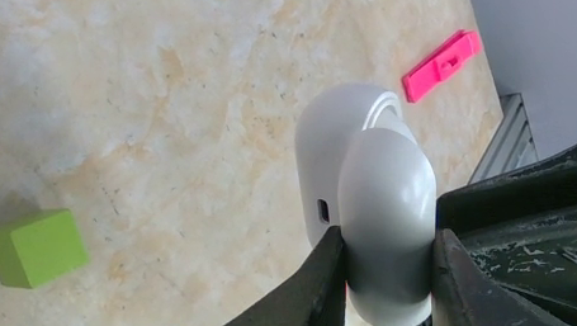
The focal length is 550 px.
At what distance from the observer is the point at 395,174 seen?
0.118 m

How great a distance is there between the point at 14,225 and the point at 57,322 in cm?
5.5

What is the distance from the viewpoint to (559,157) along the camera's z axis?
159 millimetres

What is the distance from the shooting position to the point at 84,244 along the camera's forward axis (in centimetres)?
26.9

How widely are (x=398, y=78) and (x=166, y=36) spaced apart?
247 mm

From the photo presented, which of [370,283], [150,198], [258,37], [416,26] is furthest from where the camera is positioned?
[416,26]

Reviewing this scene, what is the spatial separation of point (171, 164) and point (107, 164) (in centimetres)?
3.8

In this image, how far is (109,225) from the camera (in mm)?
292

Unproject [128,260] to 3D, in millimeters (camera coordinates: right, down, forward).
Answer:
(-79, 50, 298)

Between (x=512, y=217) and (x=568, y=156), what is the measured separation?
2.6 cm

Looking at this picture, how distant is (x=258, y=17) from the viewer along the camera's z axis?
375 mm

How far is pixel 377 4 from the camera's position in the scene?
0.483m

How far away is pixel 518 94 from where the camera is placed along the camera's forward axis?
2.392 ft

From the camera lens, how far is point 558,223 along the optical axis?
0.144 meters

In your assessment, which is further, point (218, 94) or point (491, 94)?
point (491, 94)

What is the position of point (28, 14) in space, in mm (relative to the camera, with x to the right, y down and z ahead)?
(-114, -66, 271)

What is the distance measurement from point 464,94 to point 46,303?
48.0cm

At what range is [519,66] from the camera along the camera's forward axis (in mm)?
702

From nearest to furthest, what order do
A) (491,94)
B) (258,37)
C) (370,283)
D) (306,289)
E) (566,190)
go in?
(306,289) → (370,283) → (566,190) → (258,37) → (491,94)

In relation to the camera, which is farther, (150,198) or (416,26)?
(416,26)

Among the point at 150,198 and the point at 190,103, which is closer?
the point at 150,198

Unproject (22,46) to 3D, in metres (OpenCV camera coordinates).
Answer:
(-0.115, -0.052, 0.268)

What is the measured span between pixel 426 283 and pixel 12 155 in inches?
7.97
